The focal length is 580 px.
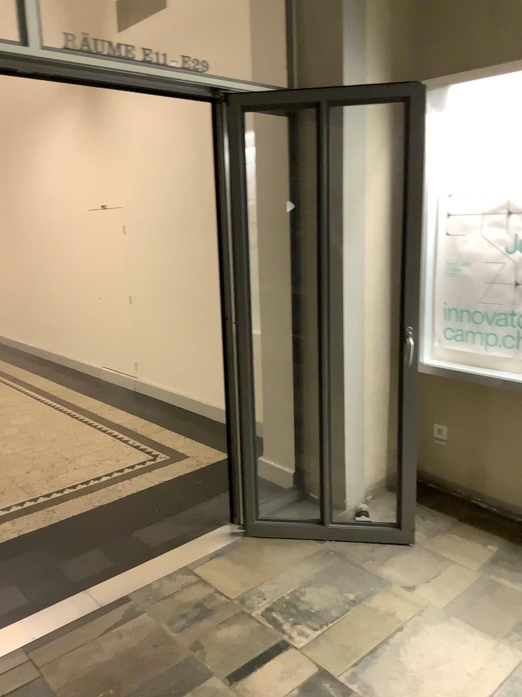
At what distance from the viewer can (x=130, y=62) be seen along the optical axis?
233 centimetres

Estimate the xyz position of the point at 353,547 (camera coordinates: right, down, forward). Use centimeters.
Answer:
(45, 100, 282)

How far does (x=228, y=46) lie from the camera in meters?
4.05

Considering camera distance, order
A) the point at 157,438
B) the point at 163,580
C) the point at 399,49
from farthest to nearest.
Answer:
the point at 157,438
the point at 399,49
the point at 163,580

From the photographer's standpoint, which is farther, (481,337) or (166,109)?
(166,109)

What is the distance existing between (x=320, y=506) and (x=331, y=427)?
0.40m

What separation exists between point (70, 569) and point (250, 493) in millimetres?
944

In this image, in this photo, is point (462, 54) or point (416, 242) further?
point (462, 54)

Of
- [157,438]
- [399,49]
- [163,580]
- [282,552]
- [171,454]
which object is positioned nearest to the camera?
[163,580]

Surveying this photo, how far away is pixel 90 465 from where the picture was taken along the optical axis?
12.8 feet

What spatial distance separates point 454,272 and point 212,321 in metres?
2.26

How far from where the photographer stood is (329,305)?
279cm

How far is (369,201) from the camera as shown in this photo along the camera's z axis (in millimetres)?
2795

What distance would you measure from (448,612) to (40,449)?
9.83 ft

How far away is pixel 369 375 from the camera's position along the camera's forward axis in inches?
121

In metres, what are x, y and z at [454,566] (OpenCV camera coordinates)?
(0.89, 1.03, 2.65)

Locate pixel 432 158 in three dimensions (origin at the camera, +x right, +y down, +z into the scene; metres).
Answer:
(0.89, -0.94, 2.99)

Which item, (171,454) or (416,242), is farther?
(171,454)

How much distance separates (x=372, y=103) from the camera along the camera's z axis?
248 cm

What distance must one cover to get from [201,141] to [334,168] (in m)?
2.05

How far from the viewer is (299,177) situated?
266 centimetres

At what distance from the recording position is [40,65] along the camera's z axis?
2.10 metres

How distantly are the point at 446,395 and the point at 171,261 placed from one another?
260 centimetres
